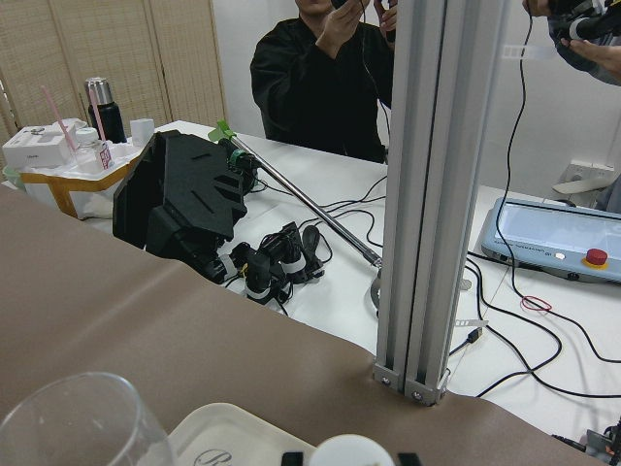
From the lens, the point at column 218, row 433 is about 16.0 in away.
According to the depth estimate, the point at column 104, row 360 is 19.2 in from the camera.
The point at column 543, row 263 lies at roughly 29.1 in from the camera.
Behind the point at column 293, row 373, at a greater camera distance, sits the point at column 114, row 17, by 55.0 in.
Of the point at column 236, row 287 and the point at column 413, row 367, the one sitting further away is the point at column 236, row 287.
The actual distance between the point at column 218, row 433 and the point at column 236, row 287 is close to 13.9 in.
